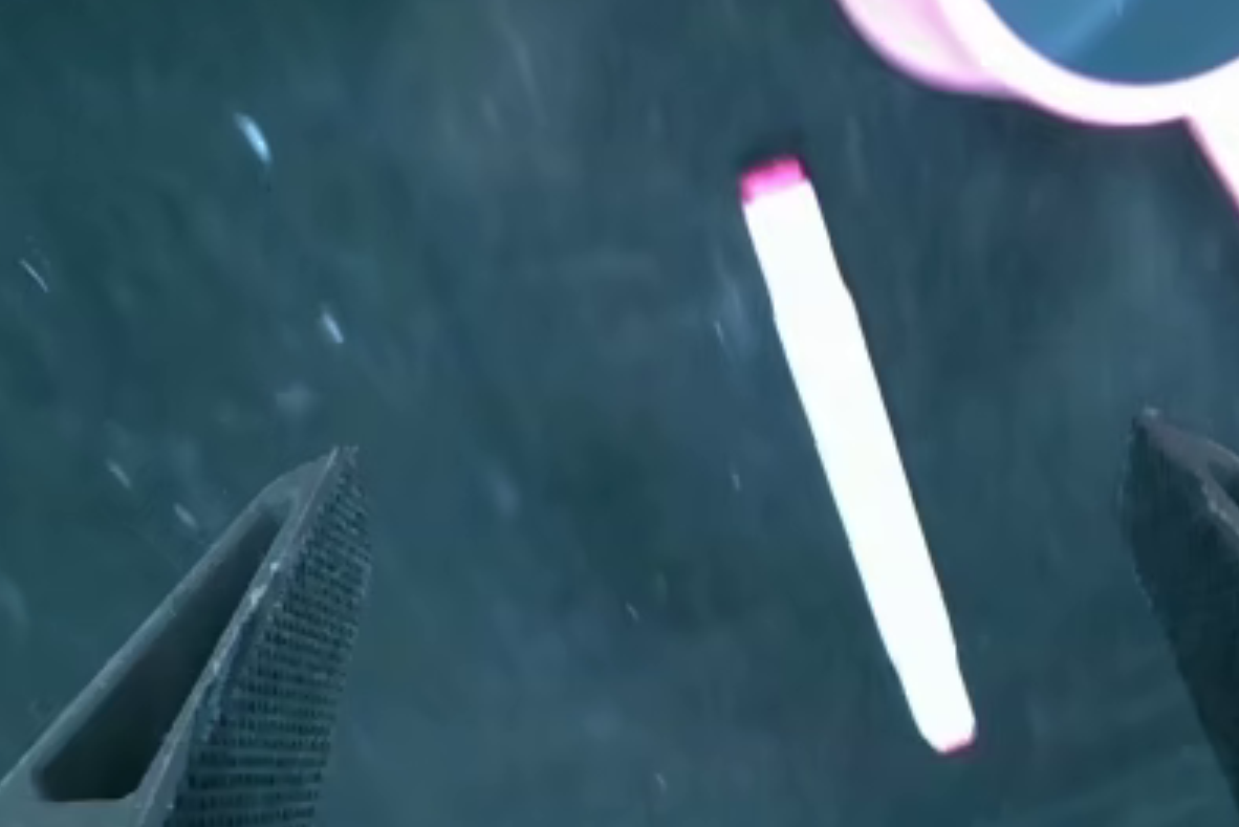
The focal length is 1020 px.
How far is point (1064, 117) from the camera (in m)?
0.211
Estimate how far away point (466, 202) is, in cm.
19.2
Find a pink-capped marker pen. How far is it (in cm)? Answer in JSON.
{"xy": [853, 441], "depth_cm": 22.3}
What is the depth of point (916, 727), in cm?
26.6
